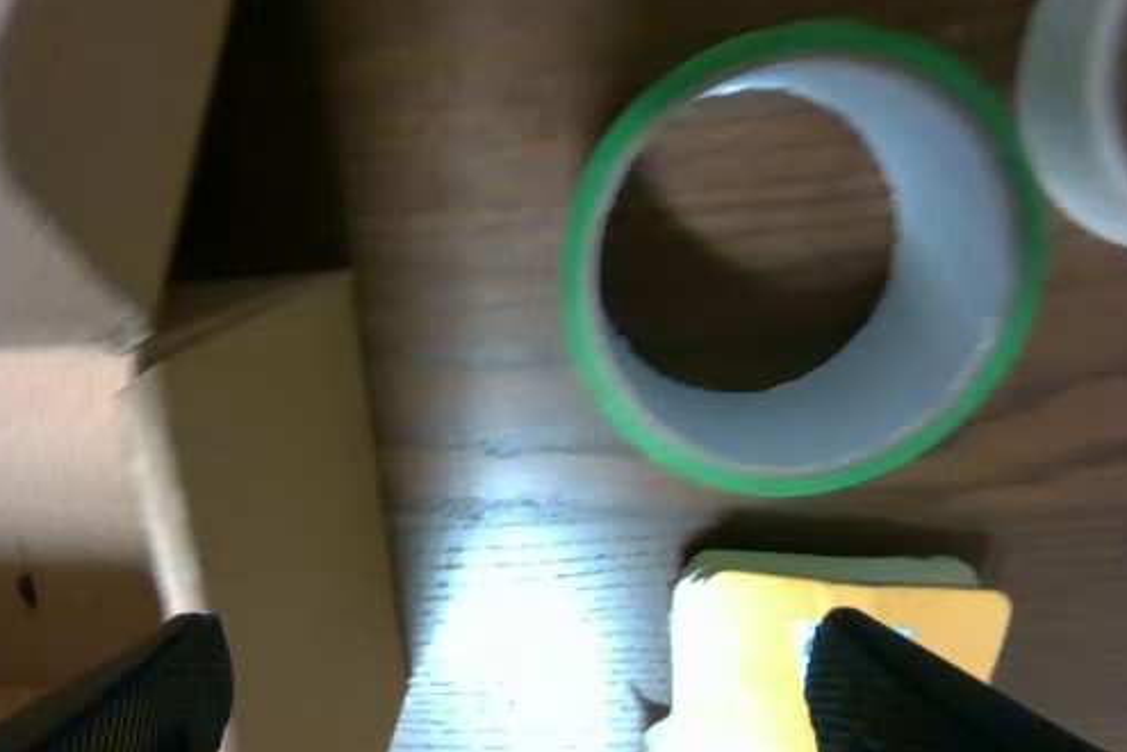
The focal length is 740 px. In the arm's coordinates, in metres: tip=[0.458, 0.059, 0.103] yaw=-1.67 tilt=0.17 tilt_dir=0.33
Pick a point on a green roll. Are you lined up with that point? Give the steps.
Green roll: pixel (807, 436)
Spot straight below the gripper: (546, 410)
Offset right in the picture ≈ 0.059 m
Offset up in the picture ≈ 0.007 m (measured parallel to the ground, though from here the point appears below the landing spot)
Picture right, in the arm's axes = (cos(yaw), sin(yaw)) = (cos(-1.67), sin(-1.67)) = (-0.099, -0.995)
Picture up, in the arm's axes = (-sin(yaw), cos(yaw)) = (0.995, -0.099)
Move = offset right × picture right + offset up × picture up = 0.059 × (-0.099, -0.995) + 0.007 × (0.995, -0.099) = (0.001, -0.059) m
Target = tip + move = (0.458, 0.059) + (0.001, -0.059) = (0.459, 0.000) m
Length of the move = √(0.001² + (-0.059)²) = 0.059 m
Lined up (within 0.02 m)? 0.059 ≥ 0.02, so no
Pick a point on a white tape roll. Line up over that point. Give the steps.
White tape roll: pixel (1100, 183)
Spot straight below the gripper: (546, 410)
Offset right in the picture ≈ 0.118 m
Offset up in the picture ≈ 0.062 m
Picture right, in the arm's axes = (cos(yaw), sin(yaw)) = (cos(-1.67), sin(-1.67)) = (-0.099, -0.995)
Picture up, in the arm's axes = (-sin(yaw), cos(yaw)) = (0.995, -0.099)
Move = offset right × picture right + offset up × picture up = 0.118 × (-0.099, -0.995) + 0.062 × (0.995, -0.099) = (0.050, -0.124) m
Target = tip + move = (0.458, 0.059) + (0.050, -0.124) = (0.508, -0.065) m
Length of the move = √(0.050² + (-0.124)²) = 0.134 m
Lined up already (within 0.02 m)? 0.134 ≥ 0.02, so no
